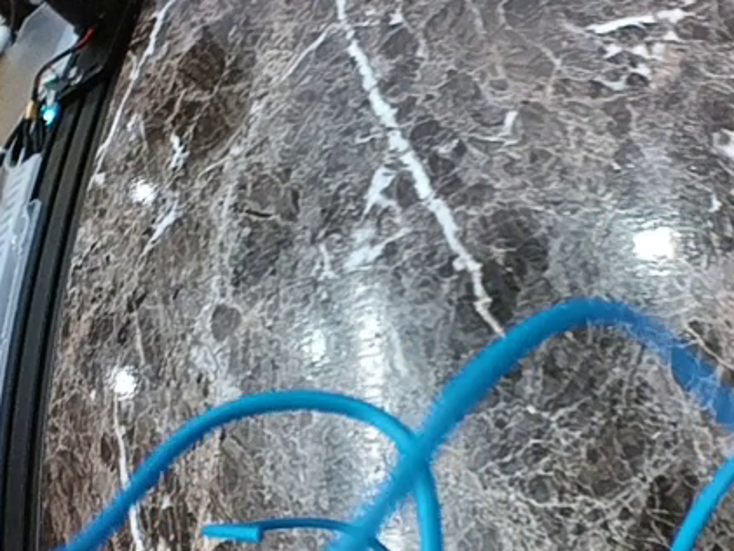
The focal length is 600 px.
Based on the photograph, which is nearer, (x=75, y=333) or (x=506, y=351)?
(x=506, y=351)

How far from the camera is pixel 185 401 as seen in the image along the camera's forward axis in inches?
9.18

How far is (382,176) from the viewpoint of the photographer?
22.9cm

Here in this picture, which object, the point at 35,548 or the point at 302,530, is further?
the point at 35,548

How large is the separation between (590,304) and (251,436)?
12.6 centimetres

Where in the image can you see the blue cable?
(431, 520)

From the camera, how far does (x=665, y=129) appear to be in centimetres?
17.7

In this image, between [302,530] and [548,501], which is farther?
[302,530]

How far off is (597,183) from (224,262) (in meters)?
0.156

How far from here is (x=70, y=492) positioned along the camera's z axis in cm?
24.9

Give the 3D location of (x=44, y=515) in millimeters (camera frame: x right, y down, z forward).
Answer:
(-164, 119, 255)

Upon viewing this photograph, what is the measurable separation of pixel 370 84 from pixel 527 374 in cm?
14.9

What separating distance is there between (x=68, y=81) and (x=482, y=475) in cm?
42.8

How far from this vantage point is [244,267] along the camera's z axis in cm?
24.6

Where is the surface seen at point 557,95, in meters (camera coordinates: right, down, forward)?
(0.069, -0.066, 0.204)

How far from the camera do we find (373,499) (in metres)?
0.177

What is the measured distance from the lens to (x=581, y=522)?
0.476 feet

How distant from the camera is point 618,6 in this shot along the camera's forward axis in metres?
0.207
